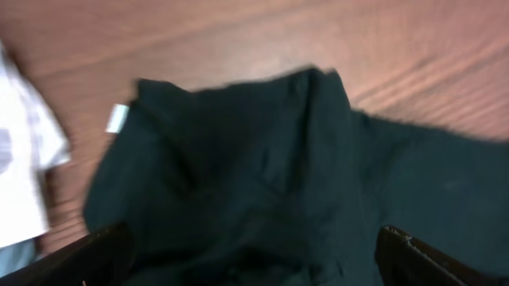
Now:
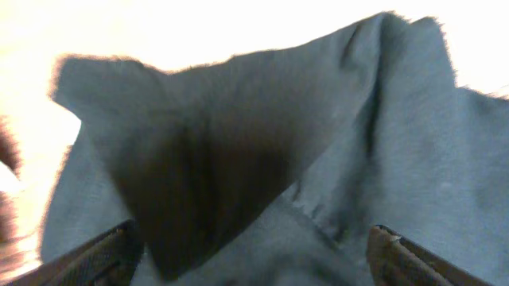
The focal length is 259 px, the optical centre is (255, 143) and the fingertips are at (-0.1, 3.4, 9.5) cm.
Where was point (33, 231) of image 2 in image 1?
[76, 196]
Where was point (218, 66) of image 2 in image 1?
[220, 90]
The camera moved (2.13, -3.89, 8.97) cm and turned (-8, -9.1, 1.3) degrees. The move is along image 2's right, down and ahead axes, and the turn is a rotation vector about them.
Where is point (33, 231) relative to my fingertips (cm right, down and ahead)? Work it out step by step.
In image 1: (76, 196)
Lens distortion: small
With the camera's turn undone = (76, 196) rotated by (8, 9.1, -1.3) degrees = (134, 159)
Parallax in x = 134 − 33 = 101 px
Pixels from centre = 134 − 255 = -121 px
Depth = (focal length × move right − pixels from centre × move ahead) ÷ parallax = (259 × 2.13 − (-121) × 8.97) ÷ 101 = (551.67 − (-1085.37)) ÷ 101 = 1637.04 ÷ 101 = 16.2 cm
Right of the camera ≈ -14.1 cm
Down from the camera ≈ 5.6 cm
From the fingertips = (right, down, depth) − fingertips = (-14.1, 5.6, 16.2) − (-0.1, 3.4, 9.5) = (-14.0, 2.2, 6.7) cm
Is that point where the fingertips would close? no
